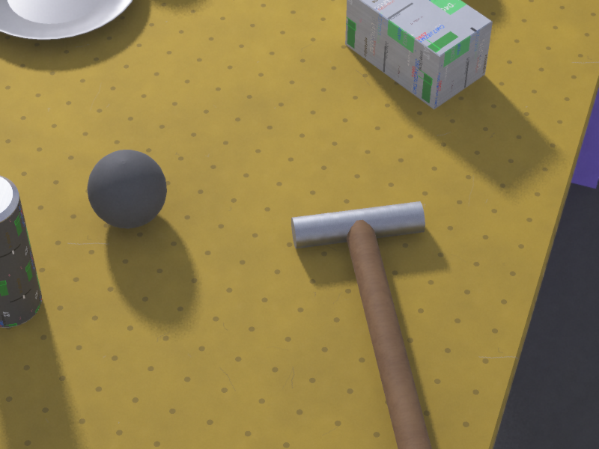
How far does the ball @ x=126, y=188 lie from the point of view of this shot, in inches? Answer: 45.7
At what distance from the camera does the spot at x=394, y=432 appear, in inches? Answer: 41.8
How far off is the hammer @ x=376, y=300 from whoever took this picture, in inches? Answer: 44.4
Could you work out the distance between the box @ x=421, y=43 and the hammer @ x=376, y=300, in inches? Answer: 10.3
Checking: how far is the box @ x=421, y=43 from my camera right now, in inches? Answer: 49.6
